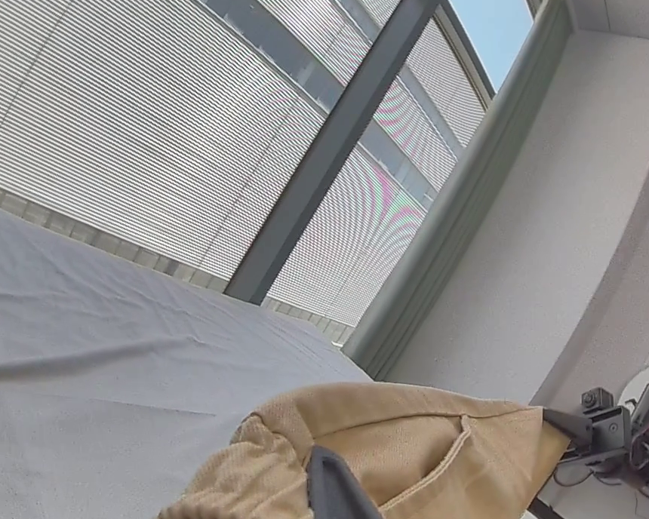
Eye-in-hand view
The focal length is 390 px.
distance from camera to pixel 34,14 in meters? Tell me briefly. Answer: That's 0.74 m.
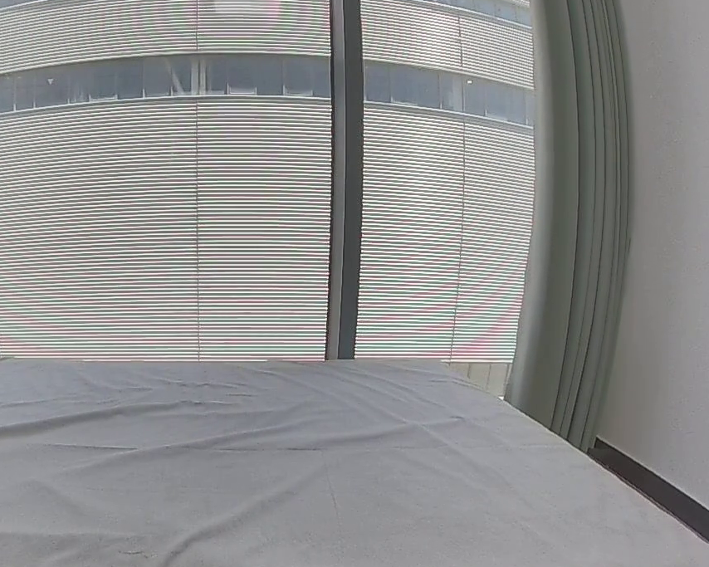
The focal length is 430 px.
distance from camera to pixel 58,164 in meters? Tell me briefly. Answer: That's 1.27 m.
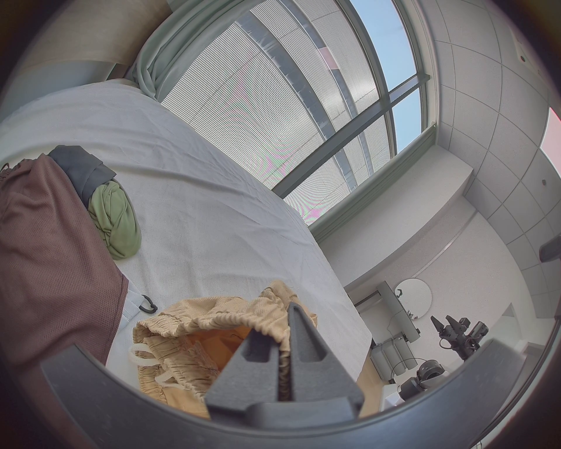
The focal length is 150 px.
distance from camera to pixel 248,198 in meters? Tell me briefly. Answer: That's 0.78 m.
